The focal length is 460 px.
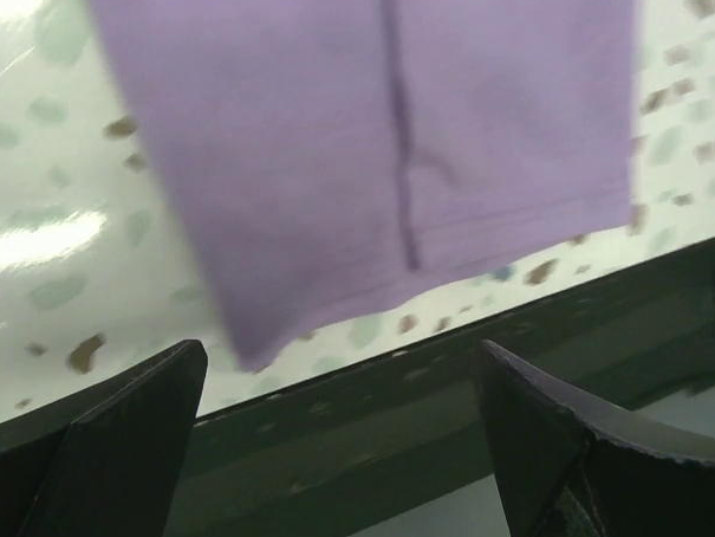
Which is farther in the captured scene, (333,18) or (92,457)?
(333,18)

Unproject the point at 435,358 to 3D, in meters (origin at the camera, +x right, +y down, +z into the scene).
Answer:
(0.041, 0.048, 0.244)

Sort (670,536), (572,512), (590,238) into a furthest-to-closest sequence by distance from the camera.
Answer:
(590,238)
(572,512)
(670,536)

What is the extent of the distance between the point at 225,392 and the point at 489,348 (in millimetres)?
133

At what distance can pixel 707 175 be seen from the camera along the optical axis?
10.45 inches

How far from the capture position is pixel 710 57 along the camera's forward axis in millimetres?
236

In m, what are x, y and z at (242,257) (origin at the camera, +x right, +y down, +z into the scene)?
(-0.048, -0.005, 0.194)

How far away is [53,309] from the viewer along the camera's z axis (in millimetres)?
177

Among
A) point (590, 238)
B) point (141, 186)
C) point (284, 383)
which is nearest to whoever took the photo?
point (141, 186)

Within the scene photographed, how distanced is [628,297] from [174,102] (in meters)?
0.266

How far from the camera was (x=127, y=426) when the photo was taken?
98 millimetres

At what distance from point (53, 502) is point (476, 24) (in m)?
0.207

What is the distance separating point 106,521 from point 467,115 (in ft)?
0.627

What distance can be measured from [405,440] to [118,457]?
0.607 ft

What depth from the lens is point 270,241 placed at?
7.69 inches

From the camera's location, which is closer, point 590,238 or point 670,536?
point 670,536

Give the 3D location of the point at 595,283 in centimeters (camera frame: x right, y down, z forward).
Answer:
(13.8, 0.9, 26.4)

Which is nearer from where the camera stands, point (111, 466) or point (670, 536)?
point (670, 536)

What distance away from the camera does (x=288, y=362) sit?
8.61 inches

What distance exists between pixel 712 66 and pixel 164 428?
302 millimetres

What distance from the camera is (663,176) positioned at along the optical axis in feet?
0.836

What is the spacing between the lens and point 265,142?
181 millimetres

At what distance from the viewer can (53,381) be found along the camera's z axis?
0.186 metres
